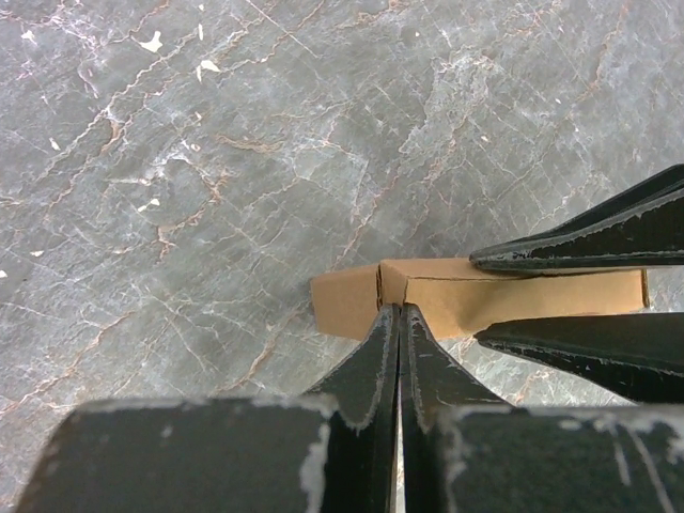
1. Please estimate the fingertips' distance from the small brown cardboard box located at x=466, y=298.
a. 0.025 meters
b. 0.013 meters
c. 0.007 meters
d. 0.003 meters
a.
